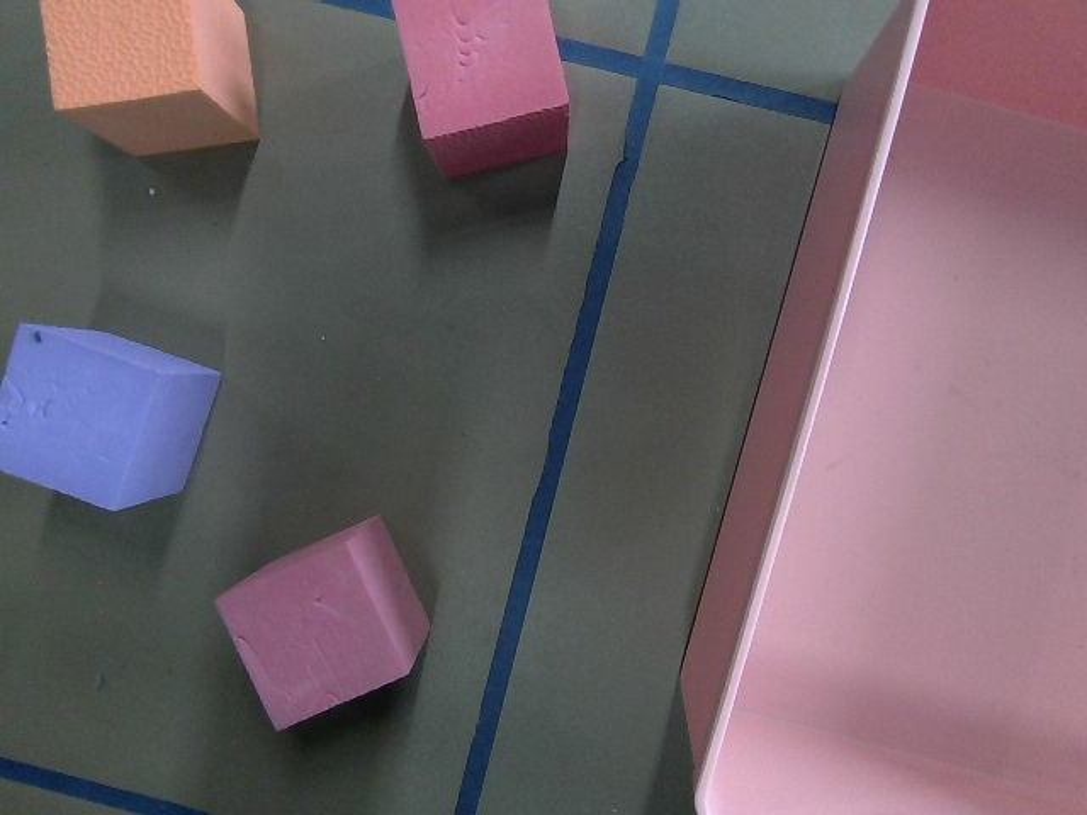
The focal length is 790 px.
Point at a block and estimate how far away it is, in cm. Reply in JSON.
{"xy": [153, 75], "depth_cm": 30.7}
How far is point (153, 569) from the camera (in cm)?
37.4
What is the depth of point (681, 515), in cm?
36.8
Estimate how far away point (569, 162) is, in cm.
36.5
